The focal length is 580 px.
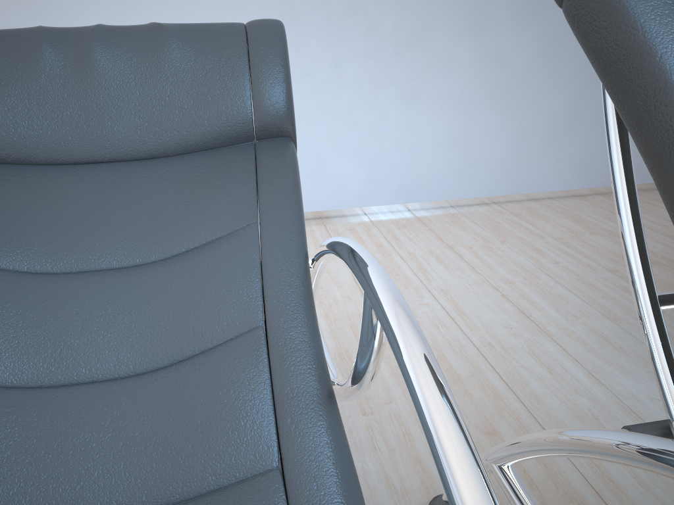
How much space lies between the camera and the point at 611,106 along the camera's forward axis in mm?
630

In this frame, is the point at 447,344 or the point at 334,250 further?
the point at 447,344

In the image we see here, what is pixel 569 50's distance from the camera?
311 centimetres

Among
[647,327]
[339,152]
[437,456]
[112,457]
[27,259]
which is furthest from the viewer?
[339,152]

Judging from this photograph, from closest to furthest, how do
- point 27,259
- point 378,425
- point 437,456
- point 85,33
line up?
point 437,456 → point 27,259 → point 85,33 → point 378,425

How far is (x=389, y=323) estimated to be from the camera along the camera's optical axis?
54 centimetres

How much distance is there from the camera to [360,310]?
81.7 inches

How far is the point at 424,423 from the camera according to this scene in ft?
1.46

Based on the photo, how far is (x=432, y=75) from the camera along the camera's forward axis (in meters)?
3.02

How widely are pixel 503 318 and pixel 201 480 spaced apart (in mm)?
1442

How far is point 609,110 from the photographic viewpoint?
63 cm

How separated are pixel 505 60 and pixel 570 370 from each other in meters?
1.96

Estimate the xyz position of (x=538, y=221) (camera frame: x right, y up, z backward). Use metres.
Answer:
(1.02, 0.16, -2.97)

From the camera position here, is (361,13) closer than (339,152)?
Yes

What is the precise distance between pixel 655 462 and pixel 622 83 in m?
0.35

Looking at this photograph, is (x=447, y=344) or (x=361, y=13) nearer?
(x=447, y=344)

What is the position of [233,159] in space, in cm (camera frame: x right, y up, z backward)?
(-19, 18, -110)

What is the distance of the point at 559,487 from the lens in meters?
1.23

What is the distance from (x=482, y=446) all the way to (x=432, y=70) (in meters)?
2.16

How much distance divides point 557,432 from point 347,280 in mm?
1671

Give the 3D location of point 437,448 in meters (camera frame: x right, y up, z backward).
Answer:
(0.07, -0.14, -0.42)

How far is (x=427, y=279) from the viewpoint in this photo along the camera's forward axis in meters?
2.31

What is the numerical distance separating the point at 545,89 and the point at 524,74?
0.15 m
